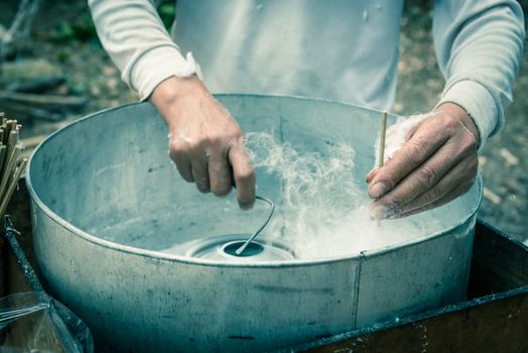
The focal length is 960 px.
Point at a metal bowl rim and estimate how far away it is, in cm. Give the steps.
Position in the image: (219, 263)
Edge pixels: (29, 195), (469, 219)
Apparent span = √((469 - 29)² + (219 - 195)²) = 441 px
Physical span ≈ 48.0 cm
Distance = focal length × physical span / apparent span = 960 × 48.0 / 441 = 104.5 cm
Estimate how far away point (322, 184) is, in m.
1.412
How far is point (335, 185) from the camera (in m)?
1.408
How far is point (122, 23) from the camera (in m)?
1.409
